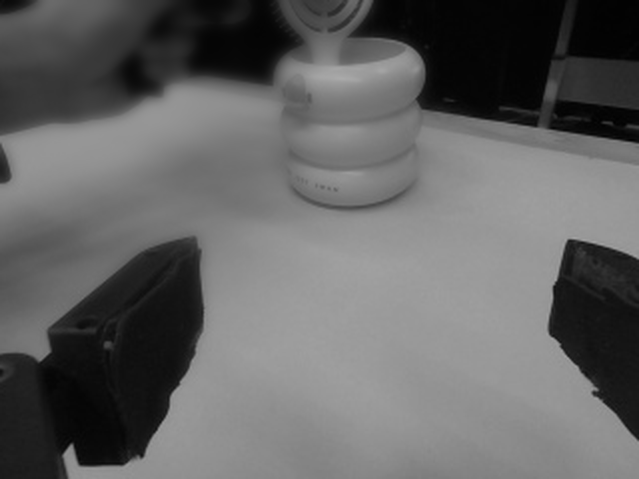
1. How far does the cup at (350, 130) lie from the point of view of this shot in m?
0.277
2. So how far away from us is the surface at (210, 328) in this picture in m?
0.229
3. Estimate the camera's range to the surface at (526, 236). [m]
0.271
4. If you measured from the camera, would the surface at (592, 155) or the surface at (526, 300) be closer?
surface at (526, 300)
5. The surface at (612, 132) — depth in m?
1.759
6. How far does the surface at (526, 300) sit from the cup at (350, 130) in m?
0.145
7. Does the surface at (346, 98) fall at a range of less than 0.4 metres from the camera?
Yes.
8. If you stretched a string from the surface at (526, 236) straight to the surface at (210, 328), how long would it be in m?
0.198
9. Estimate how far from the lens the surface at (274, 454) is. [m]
0.171
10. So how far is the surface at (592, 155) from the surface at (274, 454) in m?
0.391
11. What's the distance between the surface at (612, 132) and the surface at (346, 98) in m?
1.952
